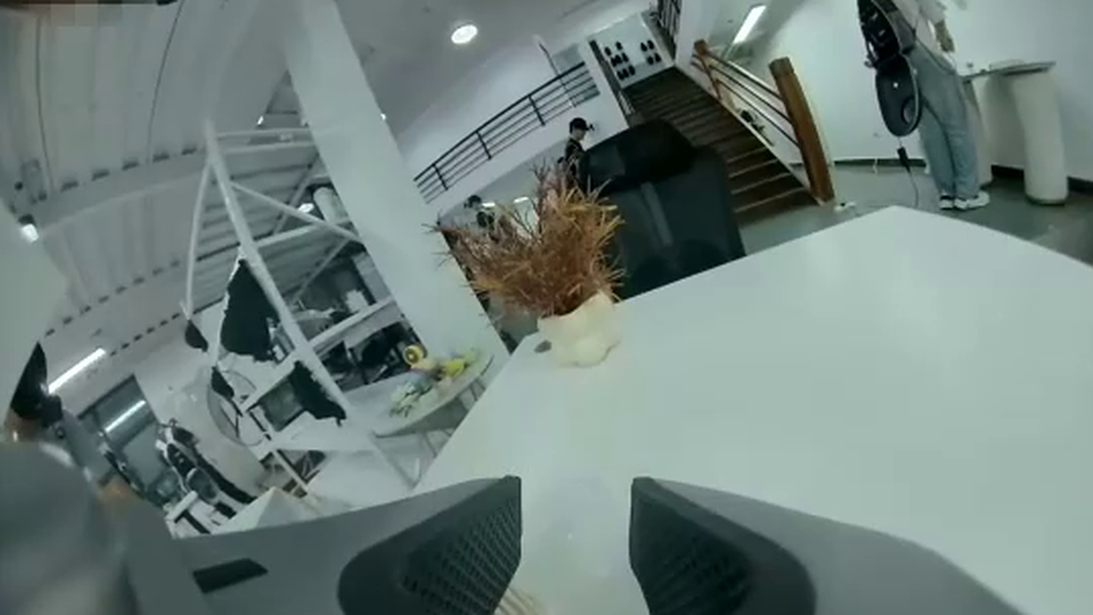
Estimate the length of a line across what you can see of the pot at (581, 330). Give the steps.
Actual size: about 10.4 cm
Opposite edges: (551, 349), (618, 319)
Apparent size = sqrt((618 - 551)^2 + (349 - 319)^2) = 73 px
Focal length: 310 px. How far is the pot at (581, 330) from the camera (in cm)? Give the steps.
Depth = focal length * actual size / apparent size = 310 * 10.4 / 73 = 44.2 cm
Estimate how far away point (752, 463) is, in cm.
19.4
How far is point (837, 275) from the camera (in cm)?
33.4
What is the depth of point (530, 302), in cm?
39.0
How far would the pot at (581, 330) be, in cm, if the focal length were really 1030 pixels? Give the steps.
Depth = focal length * actual size / apparent size = 1030 * 10.4 / 73 = 146.7 cm
